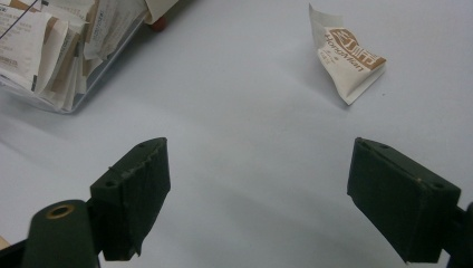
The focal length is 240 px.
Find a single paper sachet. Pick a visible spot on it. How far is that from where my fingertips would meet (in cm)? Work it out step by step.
Where the fingertips would meet: pixel (255, 148), depth ≈ 11.2 cm
Single paper sachet: pixel (349, 59), depth ≈ 15.6 cm
Forward = object depth − fingertip depth = 15.6 − 11.2 = 4.4 cm
Right of the fingertips ≈ 6.4 cm
Down from the fingertips ≈ -5.4 cm
Distance = √(forward² + right² + down²) = √(4.4² + 6.4² + (-5.4)²) = 9.5 cm
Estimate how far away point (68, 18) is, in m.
0.159
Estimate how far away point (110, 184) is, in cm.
6.4
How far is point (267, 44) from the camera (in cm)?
19.4
